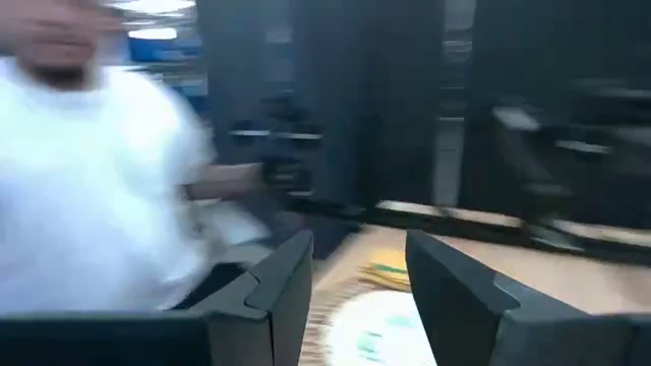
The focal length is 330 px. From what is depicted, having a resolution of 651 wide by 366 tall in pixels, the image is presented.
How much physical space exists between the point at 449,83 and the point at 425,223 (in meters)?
0.349

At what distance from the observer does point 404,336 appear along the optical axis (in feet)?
1.519

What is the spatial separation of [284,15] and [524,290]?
99.7 cm

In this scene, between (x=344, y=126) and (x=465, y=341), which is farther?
(x=344, y=126)

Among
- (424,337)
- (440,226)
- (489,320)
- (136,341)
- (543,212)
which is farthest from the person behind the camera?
(440,226)

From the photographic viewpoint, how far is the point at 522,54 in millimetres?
733

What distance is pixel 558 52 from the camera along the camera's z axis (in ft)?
2.321

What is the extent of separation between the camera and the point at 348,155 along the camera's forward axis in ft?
3.049

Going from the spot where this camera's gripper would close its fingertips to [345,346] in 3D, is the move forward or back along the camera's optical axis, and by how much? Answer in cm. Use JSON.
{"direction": "forward", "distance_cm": 33.9}

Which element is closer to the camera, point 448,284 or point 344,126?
point 448,284

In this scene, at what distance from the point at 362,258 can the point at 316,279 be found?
4.61 inches

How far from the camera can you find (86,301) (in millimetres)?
537

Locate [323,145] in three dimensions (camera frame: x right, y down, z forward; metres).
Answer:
(-0.008, -0.119, 0.962)

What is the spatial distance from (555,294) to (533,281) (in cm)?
4.2

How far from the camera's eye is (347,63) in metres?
0.878

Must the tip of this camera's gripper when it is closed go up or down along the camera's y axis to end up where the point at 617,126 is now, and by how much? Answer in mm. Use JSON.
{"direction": "up", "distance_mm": 105}

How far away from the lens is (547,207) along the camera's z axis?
0.687 m

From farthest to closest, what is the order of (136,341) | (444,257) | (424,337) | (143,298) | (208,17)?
1. (208,17)
2. (143,298)
3. (424,337)
4. (444,257)
5. (136,341)

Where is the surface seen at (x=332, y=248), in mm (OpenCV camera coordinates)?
(12, 141, 749)

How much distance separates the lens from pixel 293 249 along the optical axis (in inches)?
3.45

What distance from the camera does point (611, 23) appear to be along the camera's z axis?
663mm

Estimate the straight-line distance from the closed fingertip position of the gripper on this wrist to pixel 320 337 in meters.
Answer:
0.424

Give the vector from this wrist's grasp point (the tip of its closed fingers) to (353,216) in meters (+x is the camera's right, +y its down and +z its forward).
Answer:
(0.061, 0.060, 0.767)

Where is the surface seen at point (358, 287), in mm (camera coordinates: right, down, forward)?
(58, 182, 596)

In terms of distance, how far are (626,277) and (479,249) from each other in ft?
0.802

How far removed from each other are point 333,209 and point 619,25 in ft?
2.440
